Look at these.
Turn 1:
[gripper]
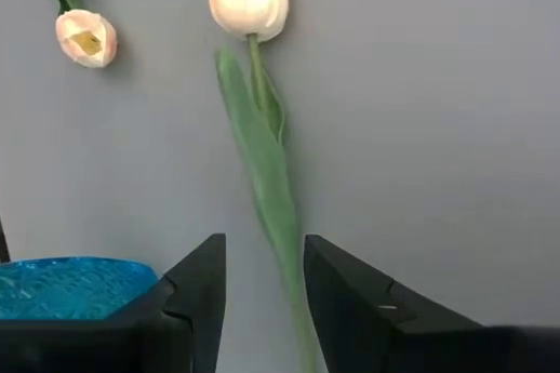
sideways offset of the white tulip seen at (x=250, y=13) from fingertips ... left by 4 millimetres
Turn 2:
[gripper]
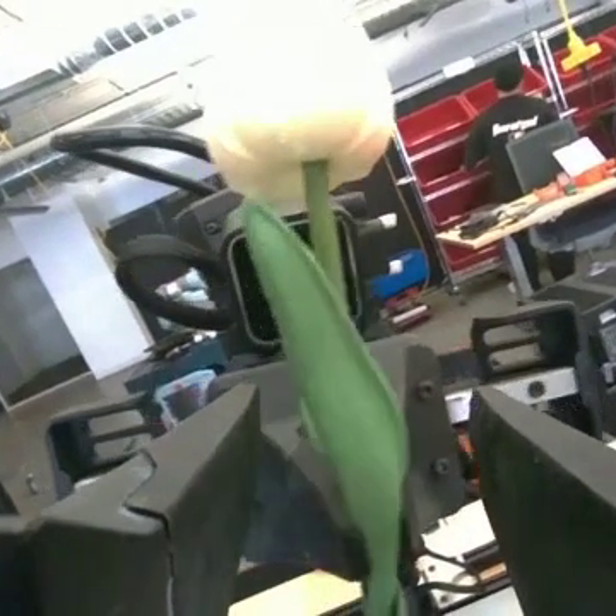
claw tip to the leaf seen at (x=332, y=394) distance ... 13 millimetres
